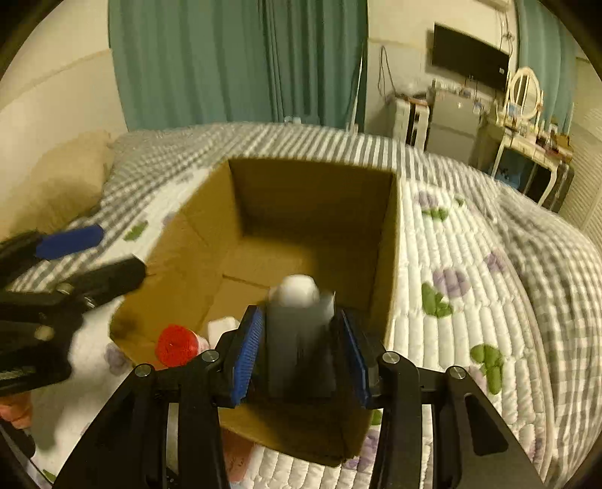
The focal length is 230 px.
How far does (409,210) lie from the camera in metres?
0.311

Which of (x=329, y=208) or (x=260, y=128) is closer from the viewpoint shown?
(x=329, y=208)

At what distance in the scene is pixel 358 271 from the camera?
253 mm

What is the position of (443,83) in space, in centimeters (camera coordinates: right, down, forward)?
(115.7, -136.1, 122.6)

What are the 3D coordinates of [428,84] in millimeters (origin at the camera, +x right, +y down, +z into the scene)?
(1085, -1422, 1348)

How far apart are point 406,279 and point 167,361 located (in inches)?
9.61

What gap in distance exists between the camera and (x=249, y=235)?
0.995 feet

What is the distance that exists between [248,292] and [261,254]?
0.175 ft

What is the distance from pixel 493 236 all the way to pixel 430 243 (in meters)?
0.102

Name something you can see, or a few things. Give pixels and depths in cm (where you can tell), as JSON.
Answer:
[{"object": "white block", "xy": [222, 325], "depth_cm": 18.6}, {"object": "red-capped container", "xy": [176, 345], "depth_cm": 14.9}, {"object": "white cap", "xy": [298, 290]}, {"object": "cardboard box", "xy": [316, 187], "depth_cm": 23.3}]

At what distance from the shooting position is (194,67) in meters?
0.942

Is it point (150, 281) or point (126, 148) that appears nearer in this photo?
point (150, 281)

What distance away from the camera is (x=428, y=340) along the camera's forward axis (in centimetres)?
18.2

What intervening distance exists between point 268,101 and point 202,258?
225.1 cm

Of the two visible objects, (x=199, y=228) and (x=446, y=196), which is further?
(x=446, y=196)

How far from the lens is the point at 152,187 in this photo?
1.115 ft

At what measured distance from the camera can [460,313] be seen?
0.183 meters

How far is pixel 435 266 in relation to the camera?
0.237 metres
